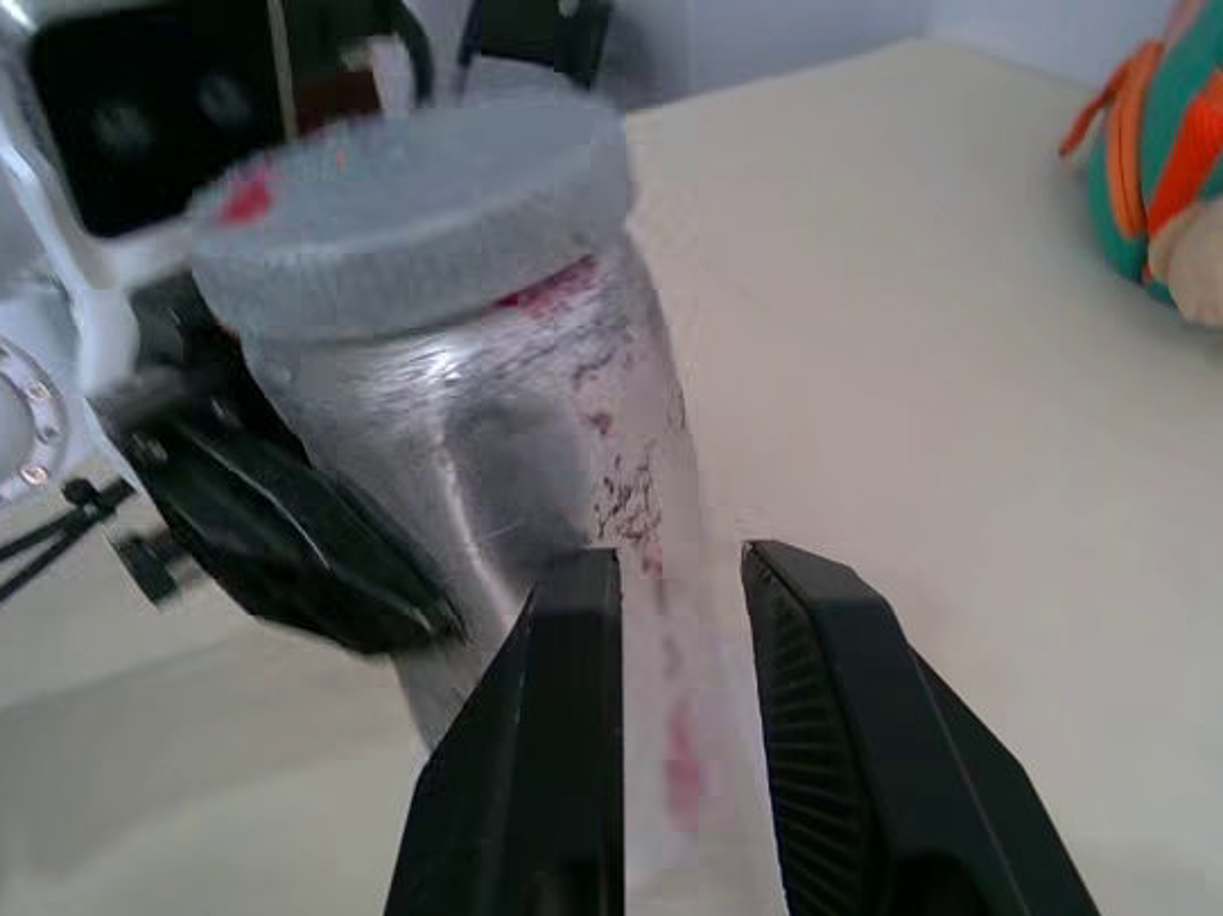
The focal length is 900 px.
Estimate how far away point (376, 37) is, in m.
0.17
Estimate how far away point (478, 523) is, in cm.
10.6
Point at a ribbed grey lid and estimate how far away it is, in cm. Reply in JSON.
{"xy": [383, 225], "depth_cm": 9.1}
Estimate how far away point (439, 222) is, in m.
0.09
